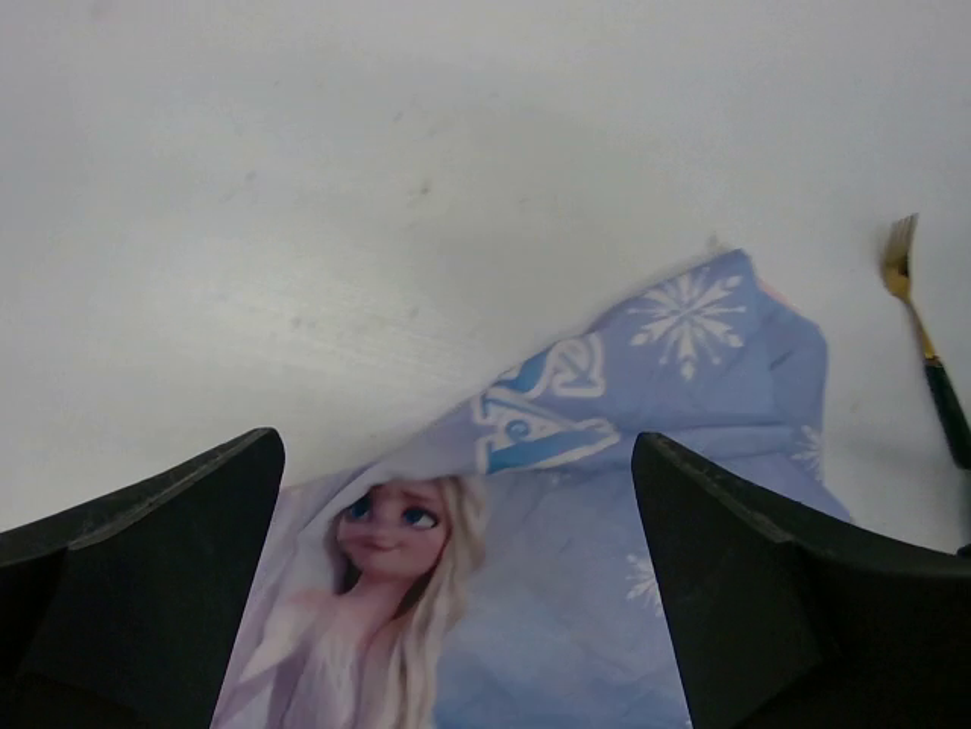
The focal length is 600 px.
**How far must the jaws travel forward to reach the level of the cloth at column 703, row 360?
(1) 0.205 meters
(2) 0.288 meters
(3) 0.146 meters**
3

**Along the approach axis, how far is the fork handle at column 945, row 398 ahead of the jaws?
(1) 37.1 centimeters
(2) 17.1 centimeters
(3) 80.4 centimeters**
2

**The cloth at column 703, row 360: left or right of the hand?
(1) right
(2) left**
1

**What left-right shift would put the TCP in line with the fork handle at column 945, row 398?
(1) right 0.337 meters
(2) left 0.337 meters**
1

